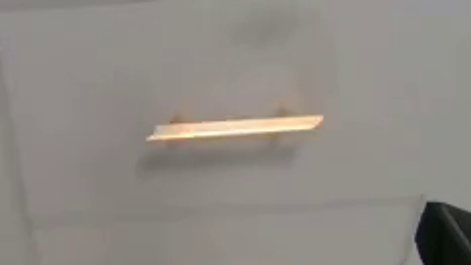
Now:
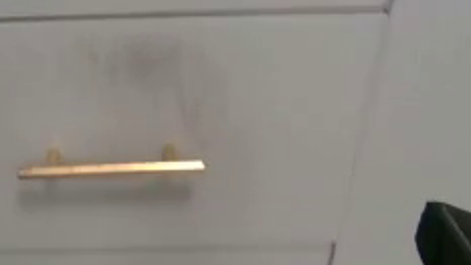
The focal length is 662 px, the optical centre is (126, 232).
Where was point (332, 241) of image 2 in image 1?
[421, 197]
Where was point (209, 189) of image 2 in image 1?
[314, 148]
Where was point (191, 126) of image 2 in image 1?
[303, 89]
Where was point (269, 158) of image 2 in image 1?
[370, 118]
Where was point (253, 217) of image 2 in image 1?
[350, 175]
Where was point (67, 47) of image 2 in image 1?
[203, 18]
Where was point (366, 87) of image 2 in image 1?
[461, 49]
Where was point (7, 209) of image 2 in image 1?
[129, 173]
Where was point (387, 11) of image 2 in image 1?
out of view
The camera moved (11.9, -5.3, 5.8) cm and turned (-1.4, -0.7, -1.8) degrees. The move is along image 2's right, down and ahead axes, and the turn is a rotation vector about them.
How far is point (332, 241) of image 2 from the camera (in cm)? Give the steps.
Same point in image 1: (421, 197)
Lens distortion: small
With the camera's turn undone = (421, 197) rotated by (1.4, 0.7, 1.8) degrees = (432, 190)
Shift in x = 432 − 332 = 100 px
Pixels from centre = 432 − 126 = 306 px
Depth = (focal length × move right − pixels from centre × move ahead) / shift = (662 × 11.9 − 306 × 5.8) / 100 = (7877.8 − 1774.8) / 100 = 6103 / 100 = 61.0 cm
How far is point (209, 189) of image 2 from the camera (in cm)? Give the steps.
Same point in image 1: (314, 148)
Lens distortion: small
With the camera's turn undone = (314, 148) rotated by (1.4, 0.7, 1.8) degrees = (326, 137)
Shift in x = 326 − 209 = 117 px
Pixels from centre = 326 − 126 = 200 px
Depth = (focal length × move right − pixels from centre × move ahead) / shift = (662 × 11.9 − 200 × 5.8) / 117 = (7877.8 − 1160) / 117 = 6717.8 / 117 = 57.4 cm
